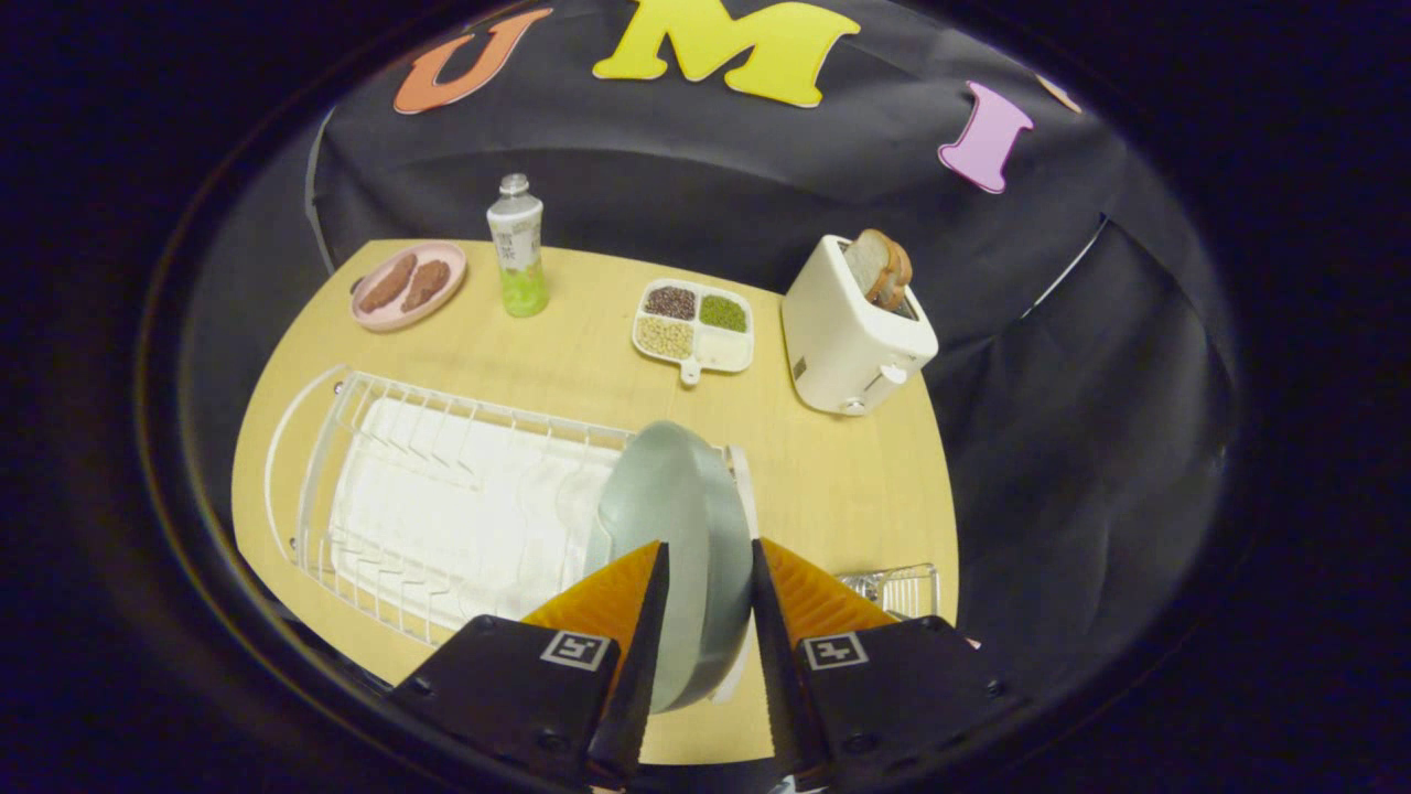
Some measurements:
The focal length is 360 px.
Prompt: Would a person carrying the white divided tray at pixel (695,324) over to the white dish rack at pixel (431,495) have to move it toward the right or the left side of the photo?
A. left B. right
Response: A

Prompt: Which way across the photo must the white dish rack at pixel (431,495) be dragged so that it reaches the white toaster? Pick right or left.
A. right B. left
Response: A

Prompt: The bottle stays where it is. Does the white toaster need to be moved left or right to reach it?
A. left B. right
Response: A

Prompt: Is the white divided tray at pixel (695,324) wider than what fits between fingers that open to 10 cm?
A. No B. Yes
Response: B

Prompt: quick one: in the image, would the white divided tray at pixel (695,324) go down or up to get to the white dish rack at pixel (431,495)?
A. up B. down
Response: B

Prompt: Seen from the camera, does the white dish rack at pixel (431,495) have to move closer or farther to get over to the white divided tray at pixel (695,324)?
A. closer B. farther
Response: B

